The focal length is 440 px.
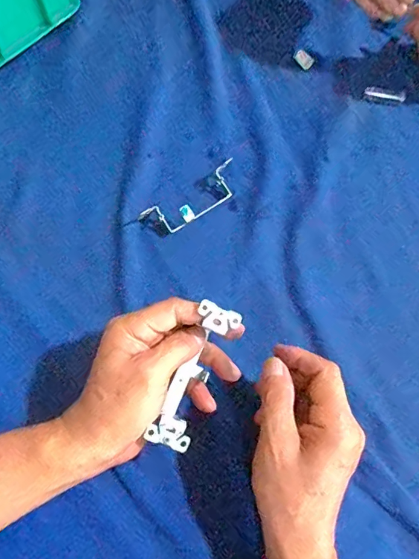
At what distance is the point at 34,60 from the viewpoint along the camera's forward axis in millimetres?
486

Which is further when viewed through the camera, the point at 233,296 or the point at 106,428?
the point at 233,296

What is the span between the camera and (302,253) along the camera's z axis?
426 mm

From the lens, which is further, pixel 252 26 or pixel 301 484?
pixel 252 26

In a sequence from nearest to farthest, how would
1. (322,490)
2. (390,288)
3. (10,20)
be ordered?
(322,490) → (390,288) → (10,20)

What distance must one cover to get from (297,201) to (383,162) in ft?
0.34

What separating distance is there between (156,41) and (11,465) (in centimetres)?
45.7

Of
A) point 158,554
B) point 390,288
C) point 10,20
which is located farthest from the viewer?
point 10,20

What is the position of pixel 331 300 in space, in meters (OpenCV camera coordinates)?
(0.113, 0.019, 0.412)

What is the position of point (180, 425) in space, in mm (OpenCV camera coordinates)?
(-21, 105, 320)

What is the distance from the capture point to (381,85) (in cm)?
48.8

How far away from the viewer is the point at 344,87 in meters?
0.49

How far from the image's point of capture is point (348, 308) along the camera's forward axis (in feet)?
1.34

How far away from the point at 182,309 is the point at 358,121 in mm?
301

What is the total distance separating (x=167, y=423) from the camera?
0.32 meters

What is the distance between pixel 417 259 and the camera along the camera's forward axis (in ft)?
1.40

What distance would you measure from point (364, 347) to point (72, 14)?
0.48 metres

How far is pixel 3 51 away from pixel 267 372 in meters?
0.43

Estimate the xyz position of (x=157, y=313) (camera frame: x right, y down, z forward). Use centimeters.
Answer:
(-3.8, 2.5, 32.1)

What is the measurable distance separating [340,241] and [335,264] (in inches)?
0.97

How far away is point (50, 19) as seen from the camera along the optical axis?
1.612 ft

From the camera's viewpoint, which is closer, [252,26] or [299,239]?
[299,239]

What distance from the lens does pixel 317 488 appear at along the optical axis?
28.2 cm
